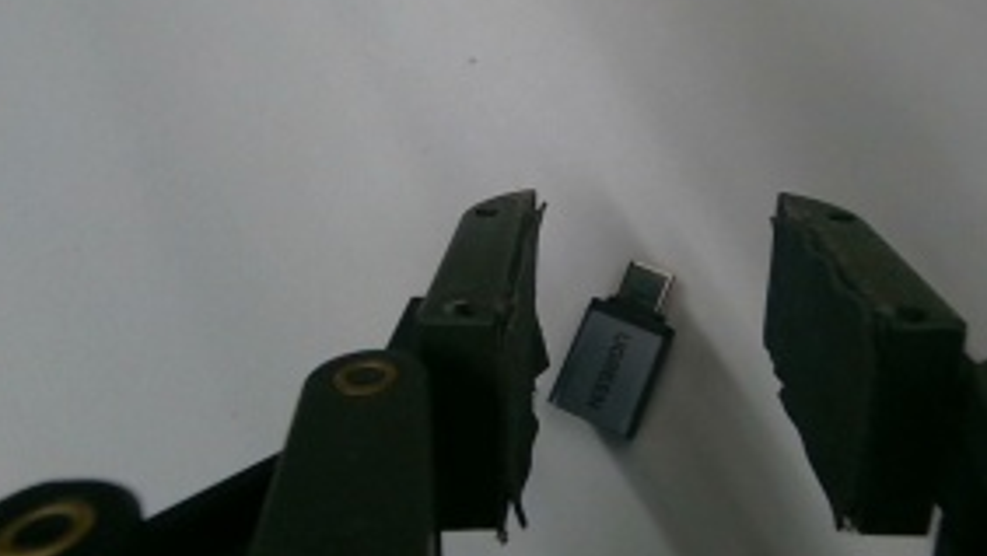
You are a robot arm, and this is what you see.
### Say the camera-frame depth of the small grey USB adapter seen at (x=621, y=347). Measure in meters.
0.119 meters

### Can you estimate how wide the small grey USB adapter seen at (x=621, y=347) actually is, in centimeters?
1.4 centimeters

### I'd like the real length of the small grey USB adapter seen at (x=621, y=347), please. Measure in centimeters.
2.6 centimeters

